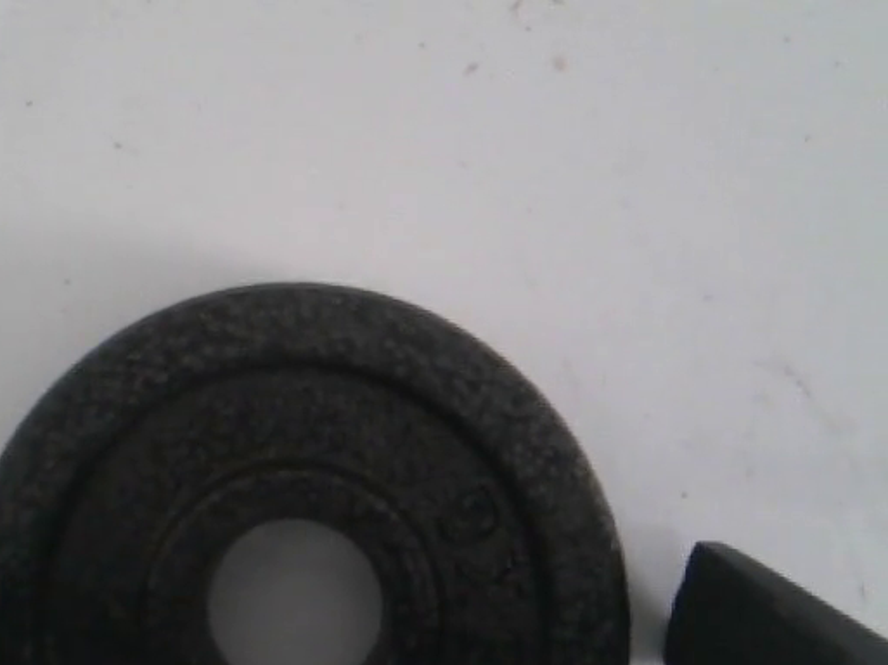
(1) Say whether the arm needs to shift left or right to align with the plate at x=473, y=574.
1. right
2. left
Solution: 1
